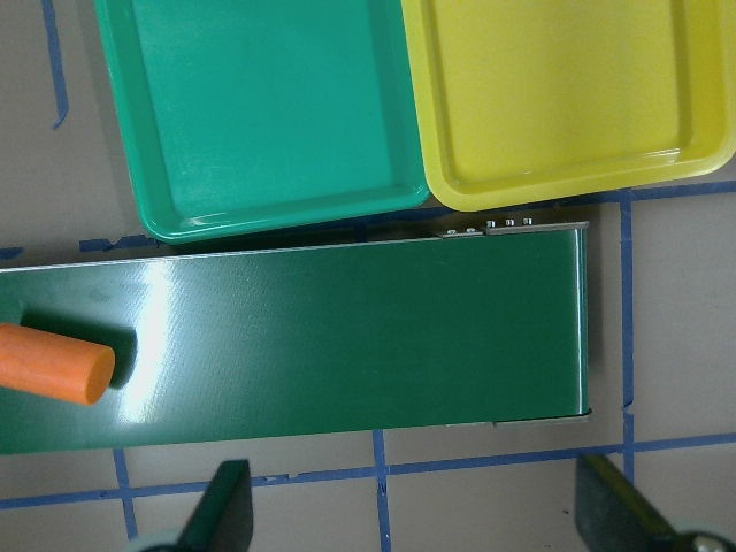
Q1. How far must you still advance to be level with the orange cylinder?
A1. 233 millimetres

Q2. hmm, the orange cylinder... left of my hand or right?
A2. left

